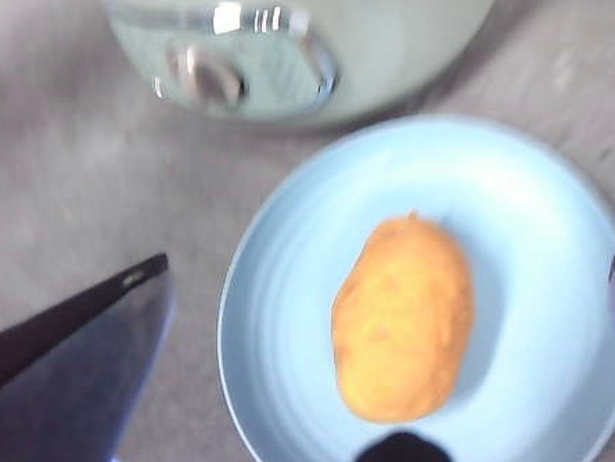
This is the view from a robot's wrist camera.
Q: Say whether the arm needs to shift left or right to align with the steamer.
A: left
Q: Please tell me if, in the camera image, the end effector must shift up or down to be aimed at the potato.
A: down
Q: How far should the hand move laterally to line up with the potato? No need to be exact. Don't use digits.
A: right five millimetres
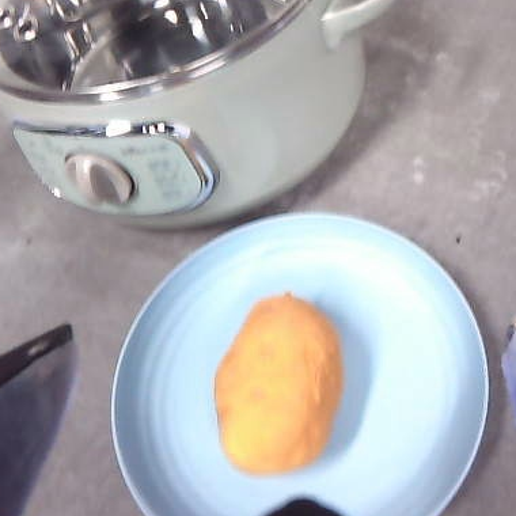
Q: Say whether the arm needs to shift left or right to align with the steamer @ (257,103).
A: left
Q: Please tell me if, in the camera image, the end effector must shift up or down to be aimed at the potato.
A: down
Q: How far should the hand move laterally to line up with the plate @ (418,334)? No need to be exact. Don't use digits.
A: right seventy-one millimetres
